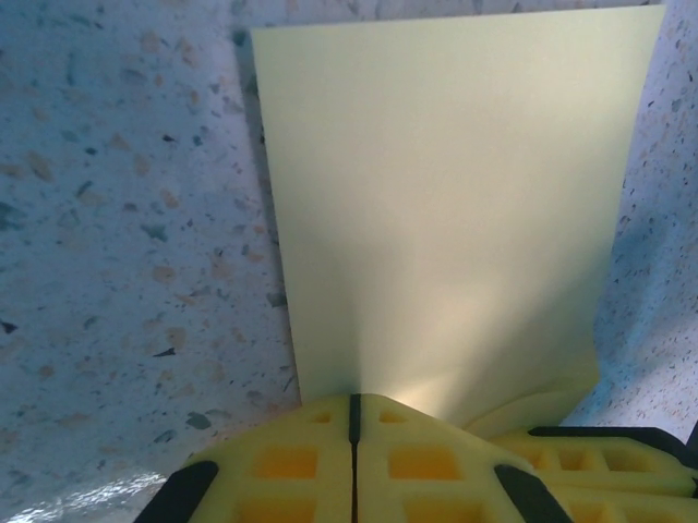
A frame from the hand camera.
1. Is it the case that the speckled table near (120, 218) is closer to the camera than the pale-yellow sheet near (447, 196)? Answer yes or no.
yes
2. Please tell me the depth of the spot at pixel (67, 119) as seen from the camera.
52 millimeters
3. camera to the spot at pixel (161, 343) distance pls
68 millimeters
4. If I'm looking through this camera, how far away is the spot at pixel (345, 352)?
86 millimeters
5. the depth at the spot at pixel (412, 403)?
103 millimeters
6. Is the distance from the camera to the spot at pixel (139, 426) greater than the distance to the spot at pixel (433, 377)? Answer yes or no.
no
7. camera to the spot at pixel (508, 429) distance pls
127 millimeters
